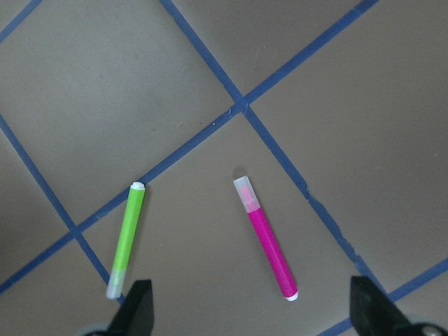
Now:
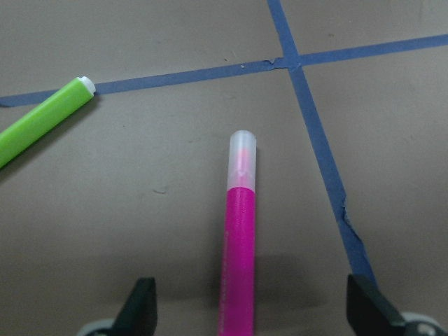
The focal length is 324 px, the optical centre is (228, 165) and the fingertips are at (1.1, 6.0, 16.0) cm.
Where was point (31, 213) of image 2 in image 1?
[164, 270]
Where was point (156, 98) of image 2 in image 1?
[178, 171]
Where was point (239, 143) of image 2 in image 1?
[239, 185]
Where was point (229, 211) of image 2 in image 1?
[254, 226]
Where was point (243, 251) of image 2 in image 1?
[271, 244]
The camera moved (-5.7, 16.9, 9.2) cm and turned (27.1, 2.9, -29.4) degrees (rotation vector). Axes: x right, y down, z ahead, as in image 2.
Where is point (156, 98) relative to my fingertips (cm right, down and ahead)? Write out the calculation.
Match in image 1: (178, 171)
Lens distortion: small
With the camera's turn undone = (178, 171) rotated by (-27.1, -2.9, 29.4) degrees = (117, 296)
Shift in y = 296 - 98 = 198 px
Pixels from centre = 296 - 165 = 131 px
Depth = (focal length · move down - pixels from centre · move ahead) / shift = (324 · 16.9 - 131 · 9.2) / 198 = (5475.6 - 1205.2) / 198 = 4270.4 / 198 = 21.6 cm
Right of the camera = (x - centre x) · depth / focal length = (156 - 228) · 21.6 / 324 = -4.8 cm
Down from the camera = (y - centre y) · depth / focal length = (98 - 165) · 21.6 / 324 = -4.5 cm
Offset = (right, down, depth) - fingertips = (-4.8, -4.5, 21.6) - (1.1, 6.0, 16.0) = (-5.9, -10.5, 5.6) cm
Would closing now pinch that exact spot? no
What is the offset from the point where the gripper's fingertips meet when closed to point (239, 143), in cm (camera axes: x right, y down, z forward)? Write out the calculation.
Match in image 1: (239, 185)
Lens distortion: small
With the camera's turn undone = (239, 185) rotated by (-27.1, -2.9, 29.4) degrees = (167, 348)
Shift in y = 348 - 143 = 205 px
Pixels from centre = 348 - 165 = 183 px
Depth = (focal length · move down - pixels from centre · move ahead) / shift = (324 · 16.9 - 183 · 9.2) / 205 = (5475.6 - 1683.6) / 205 = 3792 / 205 = 18.5 cm
Right of the camera = (x - centre x) · depth / focal length = (239 - 228) · 18.5 / 324 = 0.6 cm
Down from the camera = (y - centre y) · depth / focal length = (143 - 165) · 18.5 / 324 = -1.3 cm
Offset = (right, down, depth) - fingertips = (0.6, -1.3, 18.5) - (1.1, 6.0, 16.0) = (-0.5, -7.3, 2.5) cm
Would closing now pinch that exact spot? no
